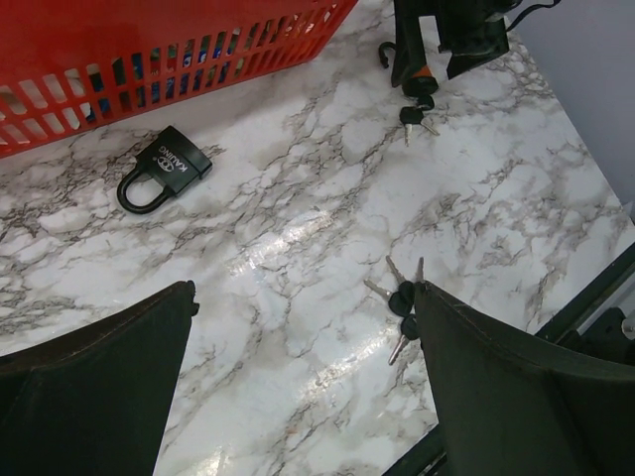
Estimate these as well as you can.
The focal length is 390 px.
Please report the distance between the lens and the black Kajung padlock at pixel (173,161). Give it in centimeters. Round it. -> 37 cm
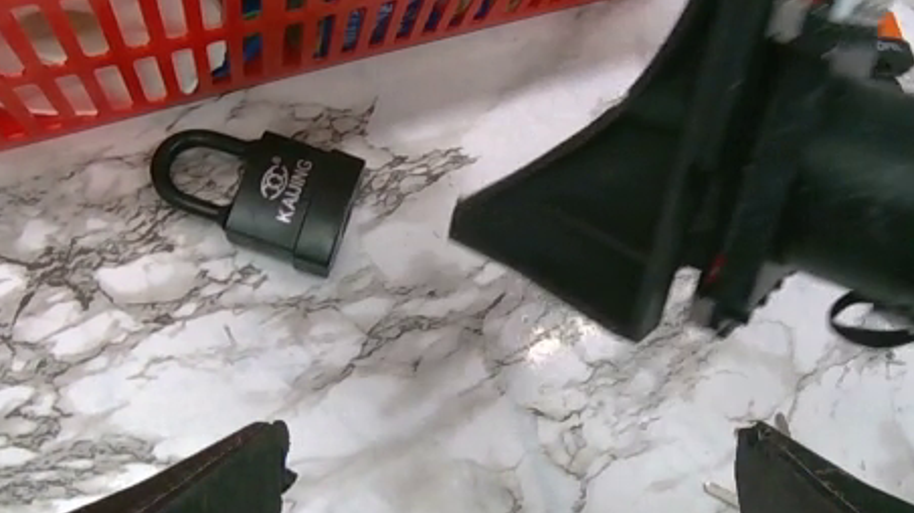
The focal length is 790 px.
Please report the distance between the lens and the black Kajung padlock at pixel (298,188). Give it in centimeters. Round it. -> 35 cm
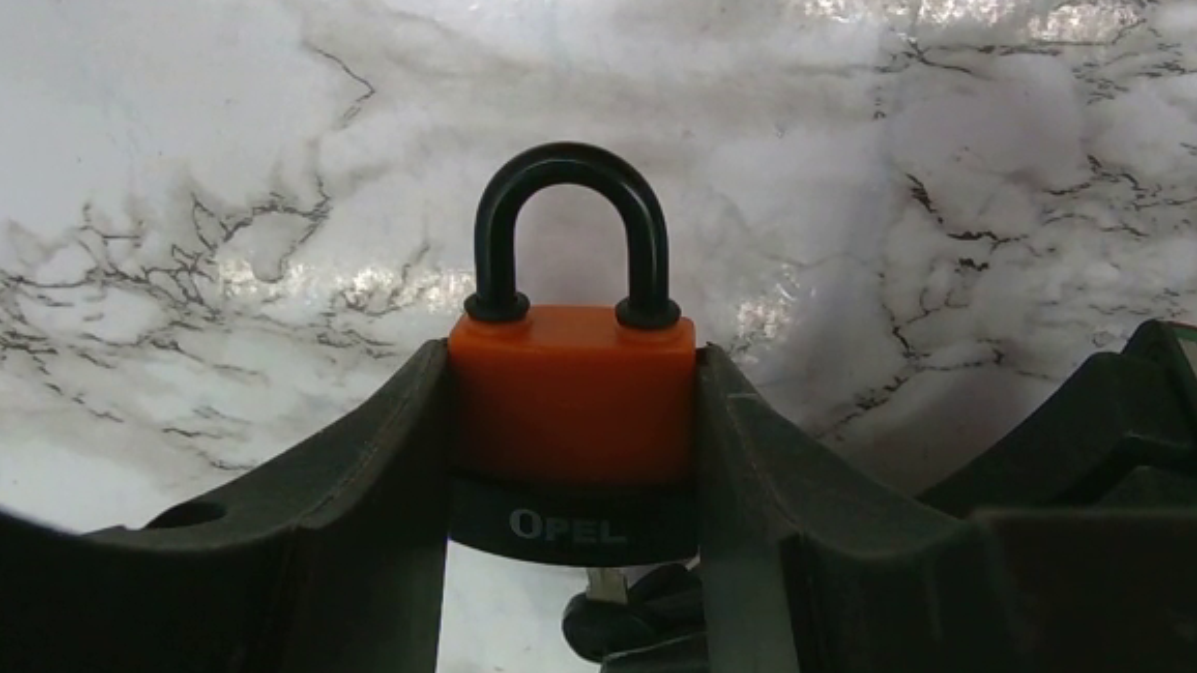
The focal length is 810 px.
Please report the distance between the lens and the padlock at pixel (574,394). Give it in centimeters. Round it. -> 13 cm
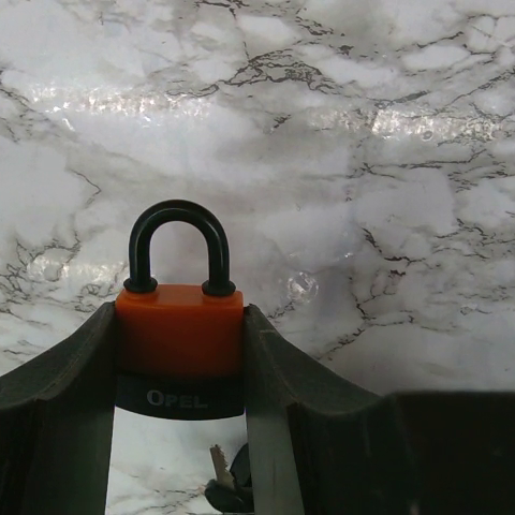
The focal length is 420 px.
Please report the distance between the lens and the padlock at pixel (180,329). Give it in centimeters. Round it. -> 13 cm
